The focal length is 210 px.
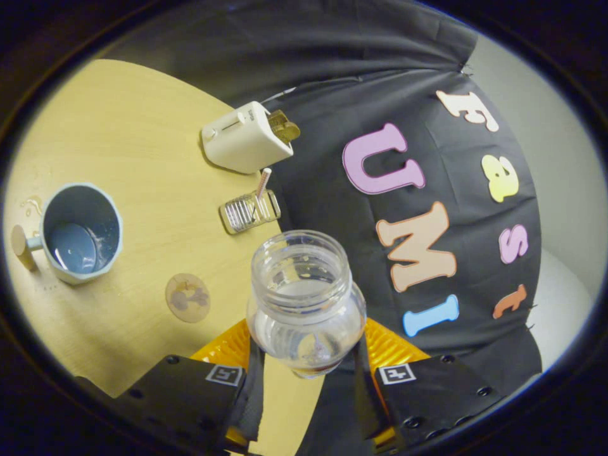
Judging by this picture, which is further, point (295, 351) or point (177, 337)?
point (177, 337)

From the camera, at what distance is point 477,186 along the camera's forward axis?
628mm

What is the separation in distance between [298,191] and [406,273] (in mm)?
582

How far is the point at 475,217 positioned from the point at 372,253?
48.7 cm

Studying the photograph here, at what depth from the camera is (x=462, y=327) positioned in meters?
0.661

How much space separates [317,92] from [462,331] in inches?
59.21

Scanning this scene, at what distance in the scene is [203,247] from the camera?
13.73 inches

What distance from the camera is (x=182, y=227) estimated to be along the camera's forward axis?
1.043ft

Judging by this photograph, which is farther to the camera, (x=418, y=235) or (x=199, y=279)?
(x=418, y=235)

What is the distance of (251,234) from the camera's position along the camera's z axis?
0.507m

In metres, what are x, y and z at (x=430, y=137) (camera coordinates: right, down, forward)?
(0.521, -0.440, 0.670)

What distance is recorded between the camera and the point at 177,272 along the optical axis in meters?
0.274

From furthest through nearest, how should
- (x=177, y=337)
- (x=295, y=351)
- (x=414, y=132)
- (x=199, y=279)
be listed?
(x=414, y=132) → (x=199, y=279) → (x=177, y=337) → (x=295, y=351)

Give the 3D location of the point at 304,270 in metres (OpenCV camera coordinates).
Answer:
(0.000, 0.022, 0.091)

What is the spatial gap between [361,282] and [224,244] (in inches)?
23.07

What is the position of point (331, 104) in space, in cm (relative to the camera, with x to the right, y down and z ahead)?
(11.7, -64.2, 77.9)

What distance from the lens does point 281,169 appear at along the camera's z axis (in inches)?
34.04

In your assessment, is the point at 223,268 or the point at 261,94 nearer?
the point at 223,268

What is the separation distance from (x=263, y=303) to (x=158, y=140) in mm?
429

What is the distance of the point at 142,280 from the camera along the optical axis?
0.208 m

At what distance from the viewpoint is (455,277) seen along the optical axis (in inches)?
26.69

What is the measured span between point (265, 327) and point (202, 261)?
292 millimetres

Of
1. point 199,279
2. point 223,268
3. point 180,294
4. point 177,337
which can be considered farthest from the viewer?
point 223,268
